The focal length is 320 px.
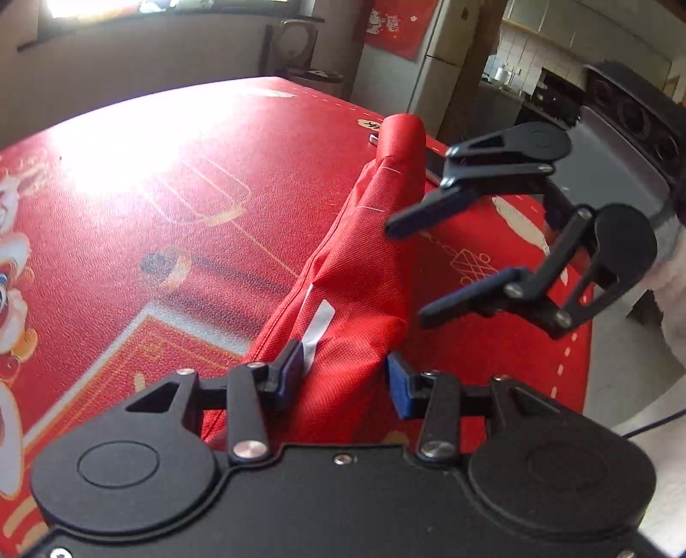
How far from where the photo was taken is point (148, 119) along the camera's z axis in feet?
1.210

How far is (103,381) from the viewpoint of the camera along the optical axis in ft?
0.415

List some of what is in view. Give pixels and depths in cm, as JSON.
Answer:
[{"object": "red woven shopping bag", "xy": [365, 275], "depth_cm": 16.9}]

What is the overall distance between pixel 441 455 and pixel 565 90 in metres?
3.693

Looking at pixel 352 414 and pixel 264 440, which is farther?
pixel 352 414

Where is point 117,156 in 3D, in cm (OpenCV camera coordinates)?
(-26.2, -14.5, 27.9)

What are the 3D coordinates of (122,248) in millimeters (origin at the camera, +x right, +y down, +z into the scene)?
(-161, -24, 191)

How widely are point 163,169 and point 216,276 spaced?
168mm

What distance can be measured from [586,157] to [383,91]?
1.900 meters

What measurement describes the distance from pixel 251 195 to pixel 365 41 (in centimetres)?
194.6

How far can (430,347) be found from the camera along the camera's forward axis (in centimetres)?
19.6

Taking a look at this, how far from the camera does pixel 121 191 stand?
23.6 centimetres

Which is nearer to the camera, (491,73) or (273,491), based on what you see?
(273,491)

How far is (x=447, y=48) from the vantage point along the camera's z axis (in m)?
1.453

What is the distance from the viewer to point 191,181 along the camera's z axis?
0.267m

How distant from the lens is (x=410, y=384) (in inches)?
3.91

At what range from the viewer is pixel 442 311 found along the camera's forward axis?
0.461 ft

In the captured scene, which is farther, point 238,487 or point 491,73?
point 491,73
